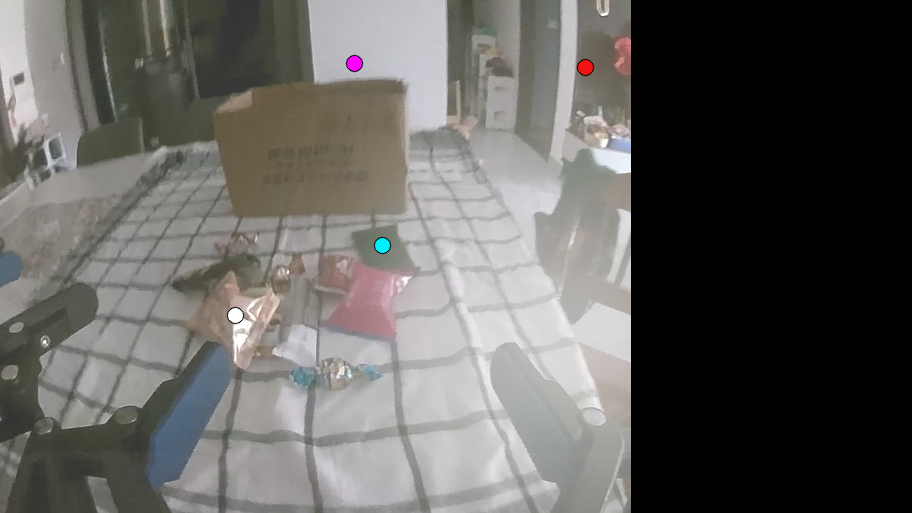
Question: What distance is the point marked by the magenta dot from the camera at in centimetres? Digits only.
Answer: 130.2

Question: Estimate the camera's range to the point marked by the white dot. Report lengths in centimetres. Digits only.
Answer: 25.5

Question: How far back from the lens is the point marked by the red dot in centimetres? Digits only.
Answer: 150.6

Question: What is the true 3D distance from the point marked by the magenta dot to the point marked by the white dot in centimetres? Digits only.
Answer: 138.7

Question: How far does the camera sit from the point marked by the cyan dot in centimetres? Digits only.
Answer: 34.4

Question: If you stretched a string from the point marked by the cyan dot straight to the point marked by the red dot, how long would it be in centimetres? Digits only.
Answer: 247.1

